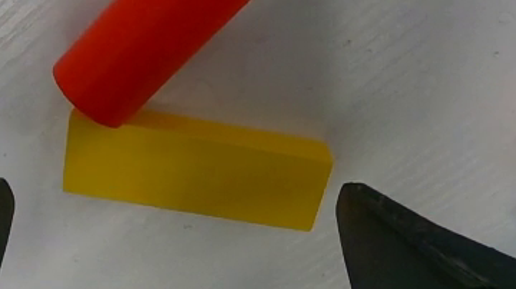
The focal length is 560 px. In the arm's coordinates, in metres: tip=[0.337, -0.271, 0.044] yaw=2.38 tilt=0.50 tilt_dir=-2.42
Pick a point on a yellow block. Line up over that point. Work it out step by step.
Yellow block: pixel (198, 170)
Where the gripper would land: (174, 176)
Offset right in the picture ≈ 0.007 m
Offset up in the picture ≈ 0.001 m
Picture right, in the arm's axes = (cos(yaw), sin(yaw)) = (cos(2.38), sin(2.38)) = (-0.724, 0.690)
Picture up, in the arm's axes = (-sin(yaw), cos(yaw)) = (-0.690, -0.724)
Move = offset right * picture right + offset up * picture up = 0.007 * (-0.724, 0.690) + 0.001 * (-0.690, -0.724) = (-0.006, 0.004) m
Goal = tip + move = (0.337, -0.271) + (-0.006, 0.004) = (0.331, -0.267) m
Distance to move = sqrt((-0.006)^2 + 0.004^2) = 0.007 m
Lined up before the move (within 0.02 m)? 0.007 < 0.02, so yes
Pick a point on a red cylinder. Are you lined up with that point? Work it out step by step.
Red cylinder: pixel (154, 27)
Where the gripper would land: (174, 176)
Offset right in the picture ≈ -0.004 m
Offset up in the picture ≈ 0.045 m
Picture right, in the arm's axes = (cos(yaw), sin(yaw)) = (cos(2.38), sin(2.38)) = (-0.724, 0.690)
Picture up, in the arm's axes = (-sin(yaw), cos(yaw)) = (-0.690, -0.724)
Move = offset right * picture right + offset up * picture up = -0.004 * (-0.724, 0.690) + 0.045 * (-0.690, -0.724) = (-0.028, -0.035) m
Goal = tip + move = (0.337, -0.271) + (-0.028, -0.035) = (0.309, -0.306) m
Distance to move = sqrt((-0.028)^2 + (-0.035)^2) = 0.045 m
Lined up (within 0.02 m)? 0.045 >= 0.02, so no
